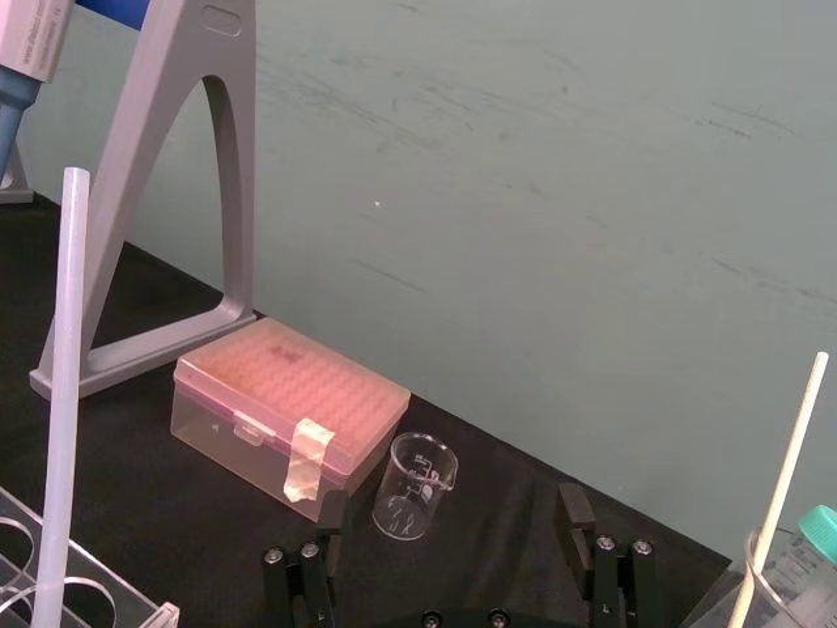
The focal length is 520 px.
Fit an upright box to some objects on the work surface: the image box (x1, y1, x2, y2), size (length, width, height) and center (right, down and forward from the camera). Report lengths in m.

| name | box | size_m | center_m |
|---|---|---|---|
| clear container | [373, 433, 458, 540] | [0.038, 0.032, 0.047] | [-0.004, 0.100, 0.292] |

